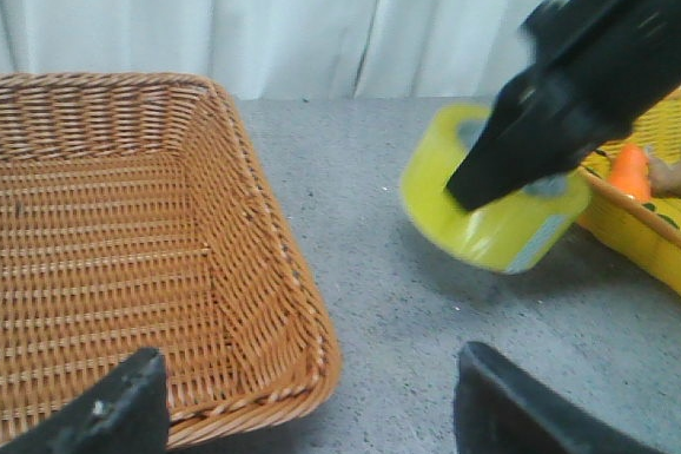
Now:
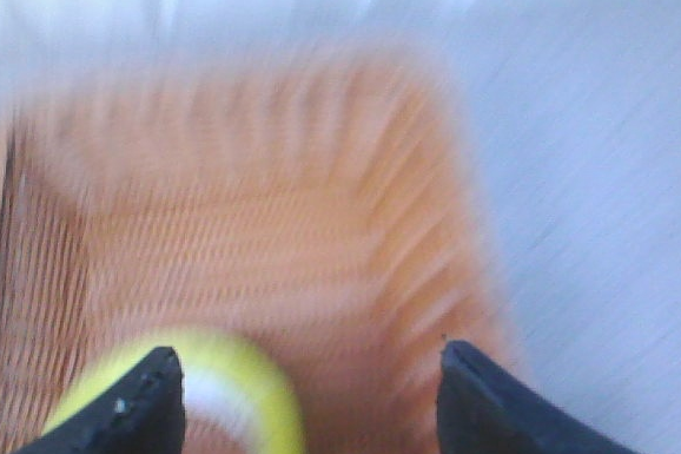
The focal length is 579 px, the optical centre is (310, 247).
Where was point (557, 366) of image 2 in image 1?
[330, 243]
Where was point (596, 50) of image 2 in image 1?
[356, 97]
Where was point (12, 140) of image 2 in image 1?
out of view
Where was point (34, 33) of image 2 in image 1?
out of view
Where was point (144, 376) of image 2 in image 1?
on the gripper
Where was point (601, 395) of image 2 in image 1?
[361, 258]
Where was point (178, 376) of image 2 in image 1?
on the gripper
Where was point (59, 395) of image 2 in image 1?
out of view
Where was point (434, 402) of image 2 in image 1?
on the gripper
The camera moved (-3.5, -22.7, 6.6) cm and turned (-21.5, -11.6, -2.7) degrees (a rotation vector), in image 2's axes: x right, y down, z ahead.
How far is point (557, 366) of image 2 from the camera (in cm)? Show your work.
In image 1: (330, 243)
Lens distortion: small
With the camera's turn undone = (330, 243) rotated by (21.5, 11.6, 2.7) degrees = (463, 14)
Parallax in y = 14 - 366 = -352 px
Pixels from centre = 14 - 247 = -233 px
Depth = (focal length · move down - pixels from centre · move ahead) / parallax = (579 · (-22.7) - (-233) · 6.6) / (-352) = (-13143.3 - (-1537.8)) / (-352) = -11605.5 / (-352) = 33.0 cm
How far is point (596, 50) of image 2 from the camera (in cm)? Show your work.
In image 1: (356, 97)
Lens distortion: small
With the camera's turn undone = (356, 97) rotated by (21.5, 11.6, 2.7) degrees = (516, -182)
Parallax in y = -182 - 50 = -232 px
Pixels from centre = -182 - 247 = -429 px
Depth = (focal length · move down - pixels from centre · move ahead) / parallax = (579 · (-22.7) - (-429) · 6.6) / (-232) = (-13143.3 - (-2831.4)) / (-232) = -10311.9 / (-232) = 44.4 cm
